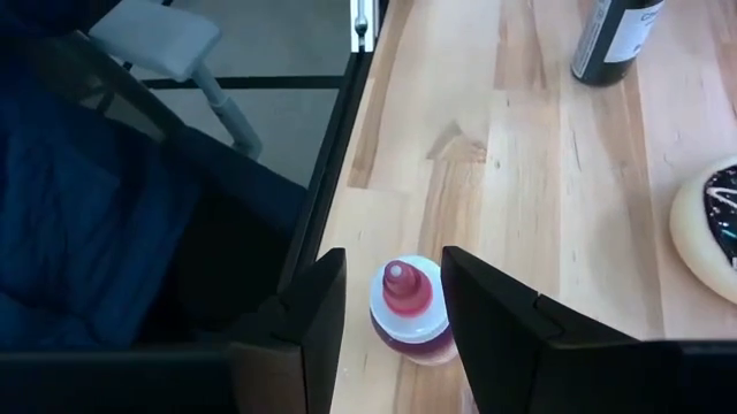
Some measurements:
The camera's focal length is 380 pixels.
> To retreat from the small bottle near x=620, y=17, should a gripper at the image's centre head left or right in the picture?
left
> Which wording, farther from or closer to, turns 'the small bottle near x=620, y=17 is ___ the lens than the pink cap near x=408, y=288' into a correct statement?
farther from
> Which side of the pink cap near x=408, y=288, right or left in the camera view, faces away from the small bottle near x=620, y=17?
left
